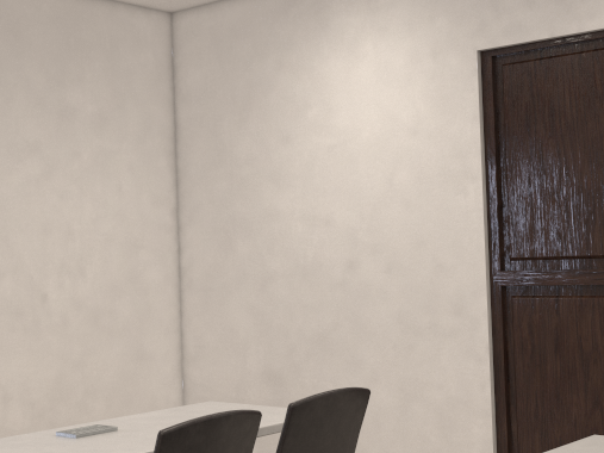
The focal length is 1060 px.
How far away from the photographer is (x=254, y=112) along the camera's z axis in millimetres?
6367

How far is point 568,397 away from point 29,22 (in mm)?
3520

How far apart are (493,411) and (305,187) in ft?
5.44

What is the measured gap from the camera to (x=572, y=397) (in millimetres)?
5192

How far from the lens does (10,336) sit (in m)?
5.69

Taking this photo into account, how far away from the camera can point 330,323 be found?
6.02m

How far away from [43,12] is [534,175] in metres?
2.88

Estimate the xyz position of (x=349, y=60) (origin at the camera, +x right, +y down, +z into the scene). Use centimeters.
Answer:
(26, -93, 594)

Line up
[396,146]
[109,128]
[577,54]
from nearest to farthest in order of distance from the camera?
[577,54] → [396,146] → [109,128]

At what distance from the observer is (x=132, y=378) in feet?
21.0

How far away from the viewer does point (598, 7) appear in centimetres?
507

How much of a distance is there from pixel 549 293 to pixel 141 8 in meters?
3.09

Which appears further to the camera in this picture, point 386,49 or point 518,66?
point 386,49

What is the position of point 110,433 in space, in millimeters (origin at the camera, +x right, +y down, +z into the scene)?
(-603, 650, 3289)

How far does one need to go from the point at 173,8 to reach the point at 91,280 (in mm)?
1835

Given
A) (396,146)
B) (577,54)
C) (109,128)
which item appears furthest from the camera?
(109,128)

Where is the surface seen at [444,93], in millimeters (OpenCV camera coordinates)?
(741, -692, 5565)

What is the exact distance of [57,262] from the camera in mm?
5976

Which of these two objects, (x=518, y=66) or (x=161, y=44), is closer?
(x=518, y=66)

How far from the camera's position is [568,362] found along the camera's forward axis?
5202mm

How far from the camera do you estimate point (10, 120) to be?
5757 mm

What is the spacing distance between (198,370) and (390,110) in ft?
6.89

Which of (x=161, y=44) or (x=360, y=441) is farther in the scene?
(x=161, y=44)
